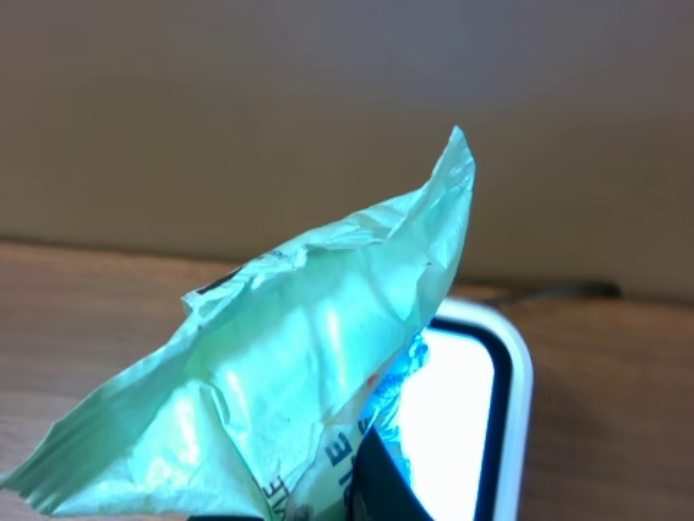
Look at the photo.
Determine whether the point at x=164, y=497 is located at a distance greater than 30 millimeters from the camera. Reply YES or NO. YES
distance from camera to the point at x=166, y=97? 19.3 centimeters
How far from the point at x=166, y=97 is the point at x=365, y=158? 8.9 centimeters
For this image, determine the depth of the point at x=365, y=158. 21.1 centimeters
